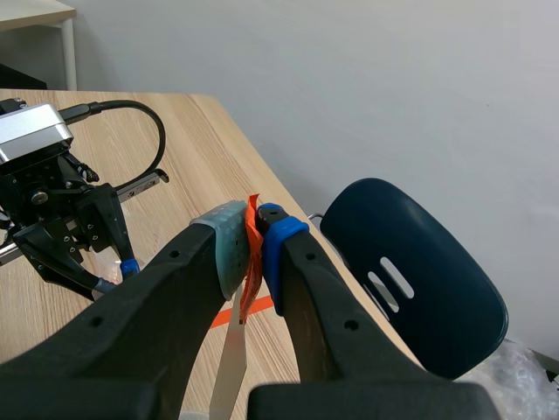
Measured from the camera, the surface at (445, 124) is 105 centimetres away.
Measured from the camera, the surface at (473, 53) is 92 centimetres away.
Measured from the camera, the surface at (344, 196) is 83 centimetres away.
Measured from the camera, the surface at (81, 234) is 29 centimetres away.
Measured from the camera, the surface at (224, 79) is 118 centimetres away.
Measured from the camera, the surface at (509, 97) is 95 centimetres away.
